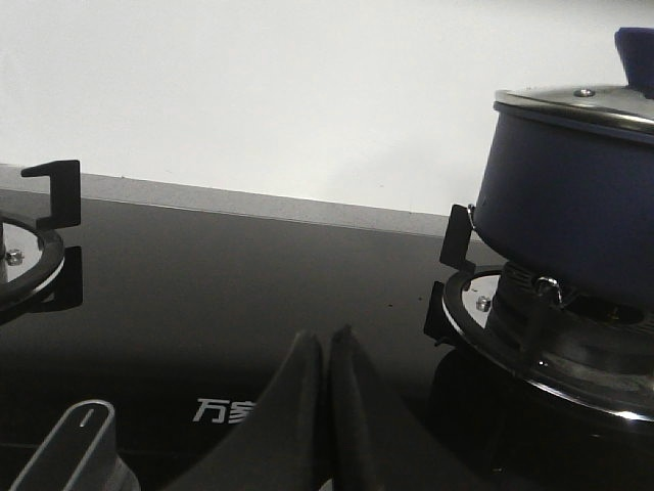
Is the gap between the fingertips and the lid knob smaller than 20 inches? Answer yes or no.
Yes
